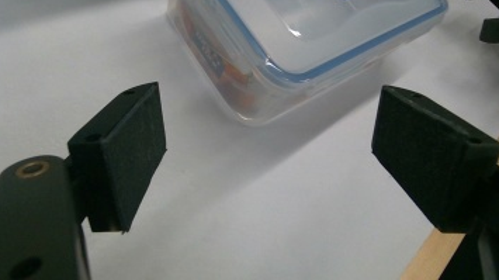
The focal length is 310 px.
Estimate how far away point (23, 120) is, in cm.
16.0
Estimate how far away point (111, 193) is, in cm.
7.3
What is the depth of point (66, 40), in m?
0.189
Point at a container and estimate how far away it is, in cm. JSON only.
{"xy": [302, 13], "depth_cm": 17.0}
